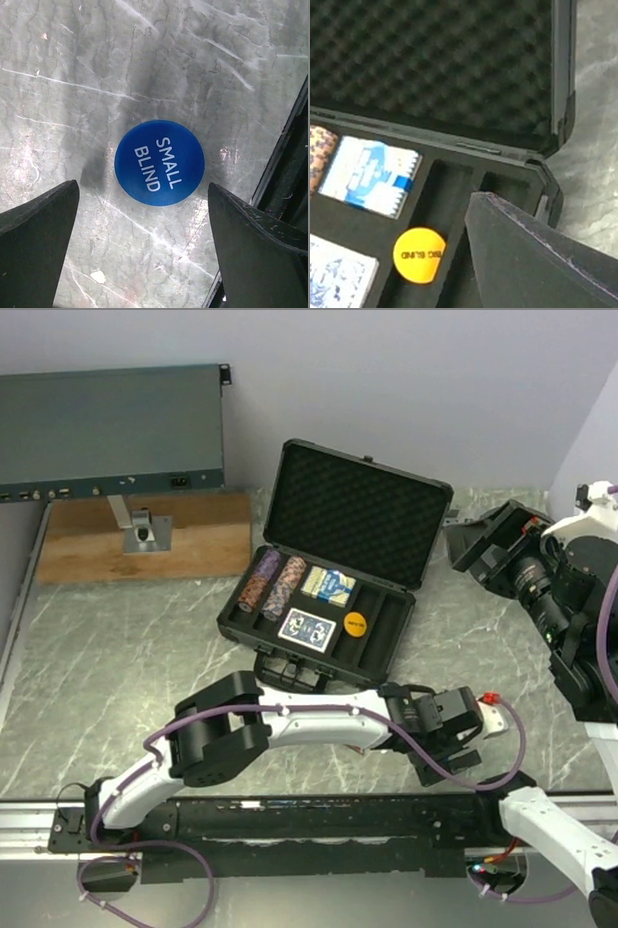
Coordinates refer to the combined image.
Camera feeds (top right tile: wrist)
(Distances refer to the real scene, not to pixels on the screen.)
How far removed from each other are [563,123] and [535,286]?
1.271 feet

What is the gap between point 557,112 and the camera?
0.474m

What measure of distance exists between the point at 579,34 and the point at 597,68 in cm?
4.4

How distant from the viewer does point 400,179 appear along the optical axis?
0.526 metres

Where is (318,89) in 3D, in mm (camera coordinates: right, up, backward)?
(-161, 72, -609)

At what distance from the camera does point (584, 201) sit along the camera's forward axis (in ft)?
1.742

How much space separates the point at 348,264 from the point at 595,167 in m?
0.236

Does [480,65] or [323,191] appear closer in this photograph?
[480,65]

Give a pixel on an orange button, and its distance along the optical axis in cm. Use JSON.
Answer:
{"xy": [419, 253], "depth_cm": 50.7}

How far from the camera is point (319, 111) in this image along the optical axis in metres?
0.600

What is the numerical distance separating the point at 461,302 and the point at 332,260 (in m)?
0.122

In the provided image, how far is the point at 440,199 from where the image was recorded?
53.9 cm

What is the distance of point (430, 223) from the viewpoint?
0.533 m

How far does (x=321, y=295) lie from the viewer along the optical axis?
0.509 m

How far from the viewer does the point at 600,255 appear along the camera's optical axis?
0.352 ft

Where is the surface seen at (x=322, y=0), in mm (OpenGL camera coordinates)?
(-141, 154, -546)
